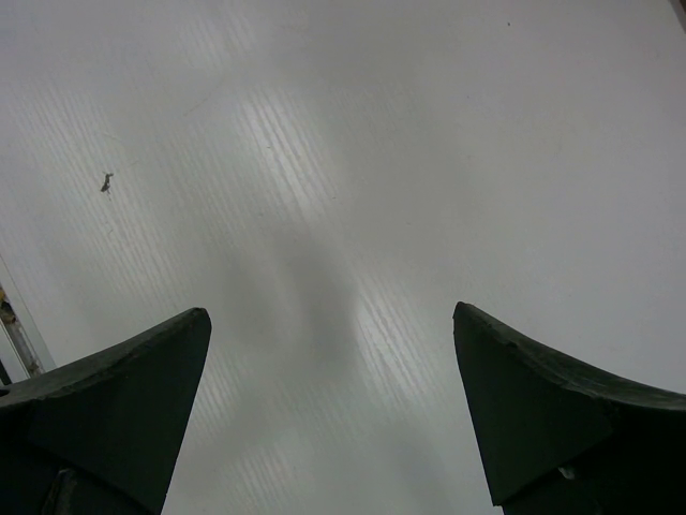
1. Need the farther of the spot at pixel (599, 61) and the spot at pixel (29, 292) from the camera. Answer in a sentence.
In terms of distance to the camera, between the spot at pixel (599, 61) and the spot at pixel (29, 292) the larger belongs to the spot at pixel (599, 61).
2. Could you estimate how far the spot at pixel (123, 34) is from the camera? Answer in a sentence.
From the lens, the spot at pixel (123, 34) is about 256 mm away.
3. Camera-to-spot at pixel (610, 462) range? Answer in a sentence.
Seen from the camera, the spot at pixel (610, 462) lies at a depth of 61 mm.
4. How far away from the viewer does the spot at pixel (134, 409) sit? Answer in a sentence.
From where the picture was taken, the spot at pixel (134, 409) is about 96 mm away.
